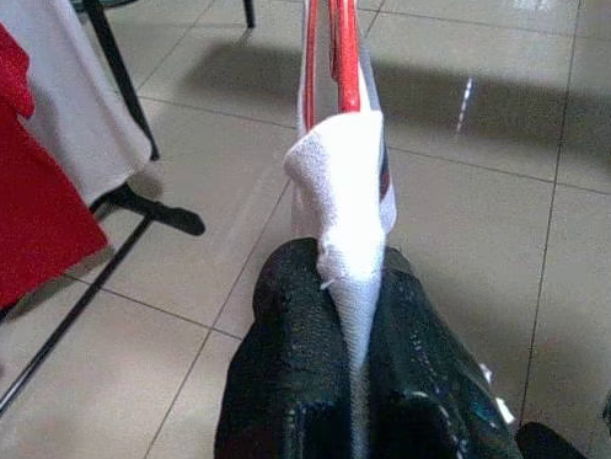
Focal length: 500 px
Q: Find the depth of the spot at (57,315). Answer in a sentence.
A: The photo places the spot at (57,315) at a depth of 38.3 inches.
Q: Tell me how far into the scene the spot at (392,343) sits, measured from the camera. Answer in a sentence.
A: From the viewpoint of this photo, the spot at (392,343) is 2.5 inches away.
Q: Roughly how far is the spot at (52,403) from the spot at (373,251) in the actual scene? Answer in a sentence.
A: The vector from the spot at (52,403) to the spot at (373,251) has a length of 38.4 inches.
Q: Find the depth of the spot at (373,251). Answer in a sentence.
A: The spot at (373,251) appears at a camera distance of 2.8 inches.
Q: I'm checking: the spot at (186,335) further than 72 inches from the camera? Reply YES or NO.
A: NO.
